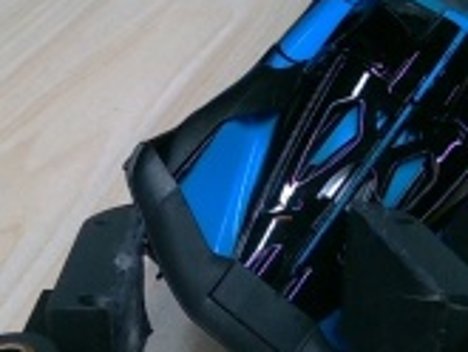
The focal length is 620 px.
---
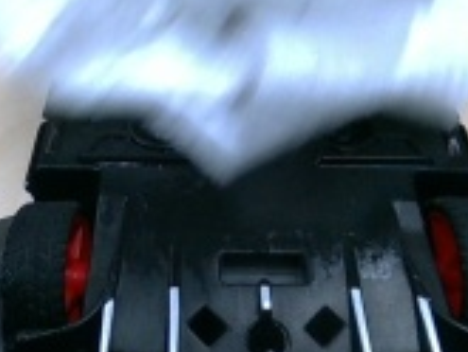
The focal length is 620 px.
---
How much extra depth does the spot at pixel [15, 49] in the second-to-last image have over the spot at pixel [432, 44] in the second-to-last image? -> 10.1 cm
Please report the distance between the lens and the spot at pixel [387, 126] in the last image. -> 9.1 cm
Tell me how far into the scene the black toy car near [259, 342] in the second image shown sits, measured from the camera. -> 6.9 cm
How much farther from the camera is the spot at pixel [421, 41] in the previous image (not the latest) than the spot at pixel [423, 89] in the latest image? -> 4.5 cm
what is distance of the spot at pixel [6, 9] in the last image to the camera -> 10.4 cm
